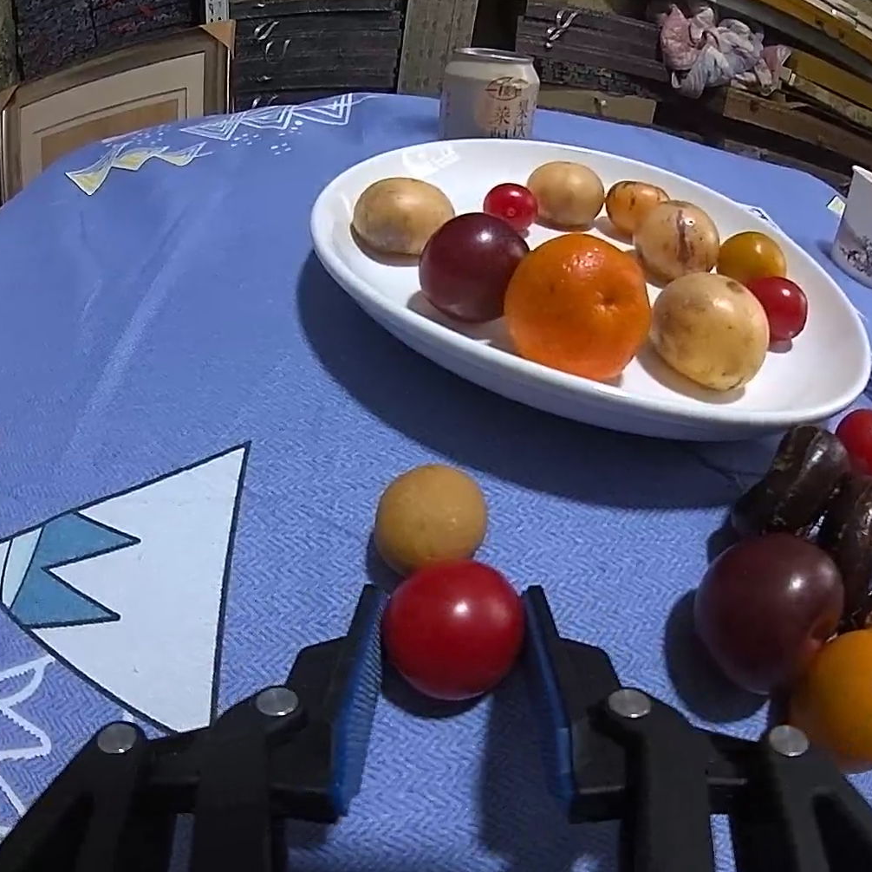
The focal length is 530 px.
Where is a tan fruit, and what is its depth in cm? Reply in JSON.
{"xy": [429, 518], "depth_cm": 12.1}
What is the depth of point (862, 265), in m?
0.304
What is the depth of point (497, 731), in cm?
11.2
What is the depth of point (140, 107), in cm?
82.9
